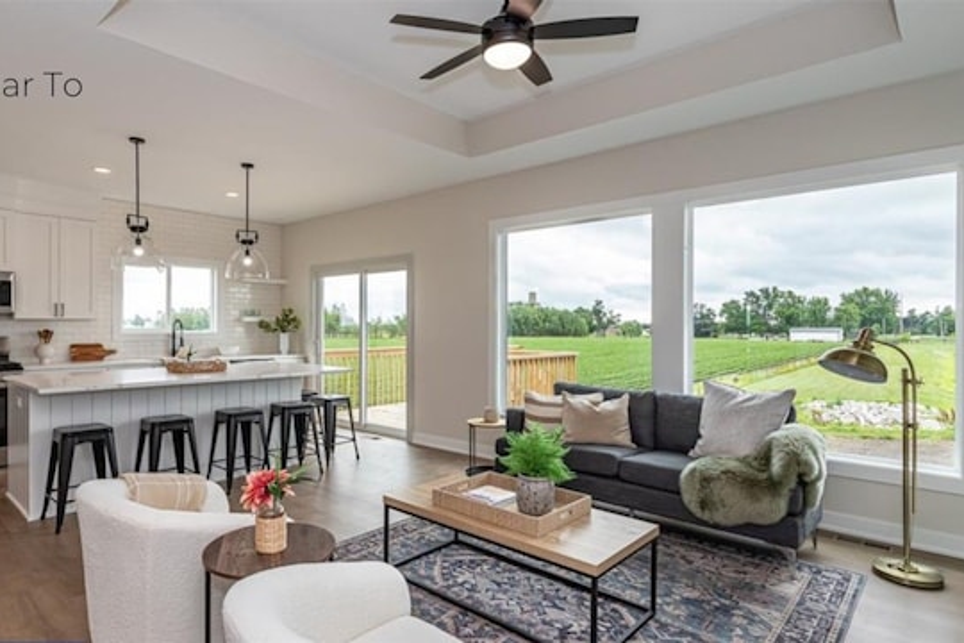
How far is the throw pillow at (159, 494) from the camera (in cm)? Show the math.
Opposite edges: (120, 478), (207, 483)
True size ≈ 35.6 cm
Size in the image = √((207 - 120)² + (483 - 478)²) = 87 px
Focal length ≈ 540 px
Distance = focal length × true size / size in the image = 540 × 35.6 / 87 = 221.0 cm
